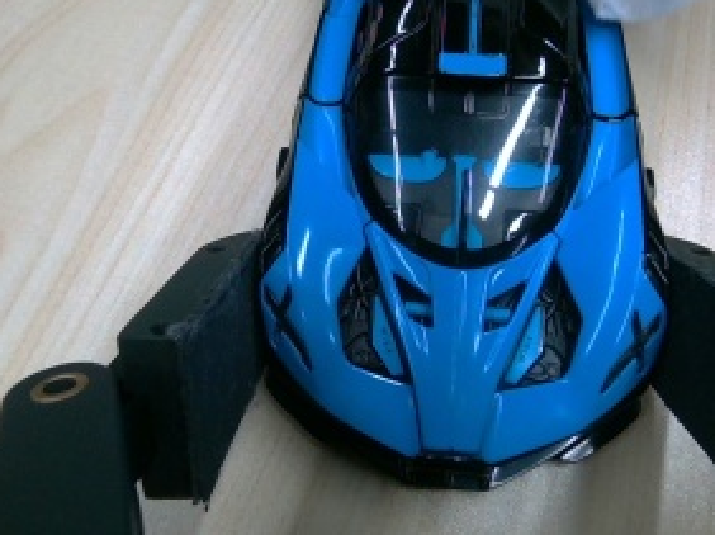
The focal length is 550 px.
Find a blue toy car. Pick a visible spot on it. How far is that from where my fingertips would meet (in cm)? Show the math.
Where the fingertips would meet: at (447, 267), depth ≈ 11.4 cm
Blue toy car: at (462, 297), depth ≈ 7.8 cm
Forward = object depth - fingertip depth = 7.8 - 11.4 = -3.6 cm
Right of the fingertips ≈ -0.1 cm
Down from the fingertips ≈ 0.2 cm
Distance = √(forward² + right² + down²) = √((-3.6)² + (-0.1)² + 0.2²) = 3.6 cm
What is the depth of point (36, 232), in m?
0.12
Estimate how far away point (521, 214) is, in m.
0.08
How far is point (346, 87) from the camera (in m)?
0.09
